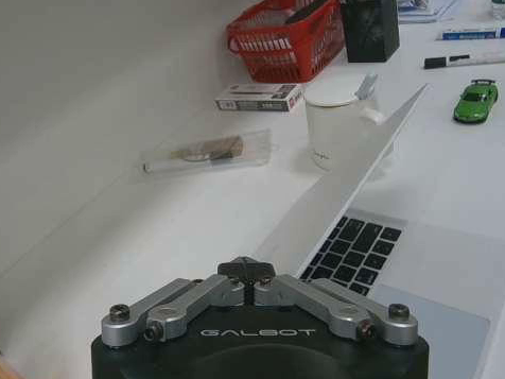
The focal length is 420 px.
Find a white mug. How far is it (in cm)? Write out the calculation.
Position in the image: (341, 119)
Opposite edges: (309, 129), (378, 112)
Apparent size = √((378 - 309)² + (129 - 112)²) = 71 px
True size ≈ 8.2 cm
Depth = focal length × true size / apparent size = 420 × 8.2 / 71 = 48.5 cm
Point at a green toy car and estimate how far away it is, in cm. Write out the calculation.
Position in the image: (480, 96)
Opposite edges: (462, 93), (491, 109)
Apparent size = √((491 - 462)² + (109 - 93)²) = 33 px
True size ≈ 4.1 cm
Depth = focal length × true size / apparent size = 420 × 4.1 / 33 = 52.2 cm
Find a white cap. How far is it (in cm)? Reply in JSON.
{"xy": [333, 92], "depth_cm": 49.1}
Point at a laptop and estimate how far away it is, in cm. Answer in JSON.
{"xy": [451, 274], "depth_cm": 35.1}
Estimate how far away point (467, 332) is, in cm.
30.9
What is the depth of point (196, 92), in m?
0.781
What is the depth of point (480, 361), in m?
0.292
